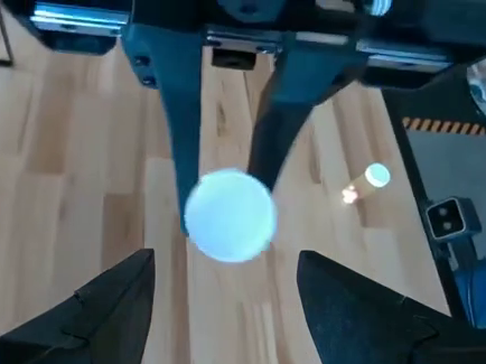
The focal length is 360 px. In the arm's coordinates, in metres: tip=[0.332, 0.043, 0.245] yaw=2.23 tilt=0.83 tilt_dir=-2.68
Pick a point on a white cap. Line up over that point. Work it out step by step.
White cap: at (232, 212)
Spot straight below the gripper: (234, 267)
Error right in the picture ≈ -0.004 m
Error up in the picture ≈ 0.012 m
Picture right, in the arm's axes = (cos(yaw), sin(yaw)) = (cos(2.23), sin(2.23)) = (-0.612, 0.790)
Picture up, in the arm's axes = (-sin(yaw), cos(yaw)) = (-0.790, -0.612)
Move = error right × picture right + error up × picture up = -0.004 × (-0.612, 0.790) + 0.012 × (-0.790, -0.612) = (-0.007, -0.011) m
Target = tip + move = (0.332, 0.043) + (-0.007, -0.011) = (0.325, 0.032) m
Length of the move = √((-0.007)² + (-0.011)²) = 0.013 m
Lined up already (within 0.02 m)? 0.013 < 0.02, so yes
